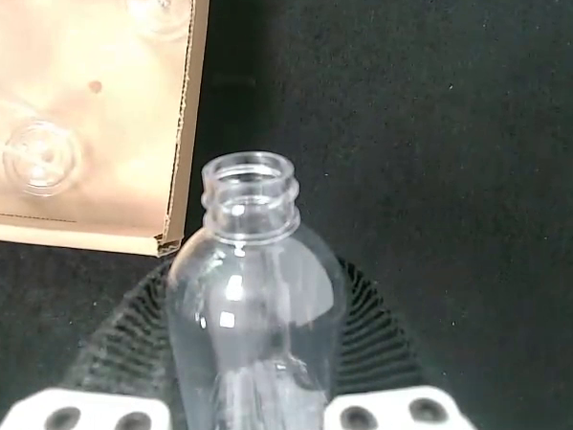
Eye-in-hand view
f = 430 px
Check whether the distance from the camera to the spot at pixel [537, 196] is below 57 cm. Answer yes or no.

Yes

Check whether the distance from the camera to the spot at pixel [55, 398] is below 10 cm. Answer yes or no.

Yes

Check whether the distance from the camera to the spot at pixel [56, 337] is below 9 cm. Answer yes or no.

No

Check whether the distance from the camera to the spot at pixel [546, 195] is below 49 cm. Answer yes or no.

Yes

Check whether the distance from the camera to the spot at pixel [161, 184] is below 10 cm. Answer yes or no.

No

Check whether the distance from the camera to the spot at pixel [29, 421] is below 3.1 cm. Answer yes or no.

No

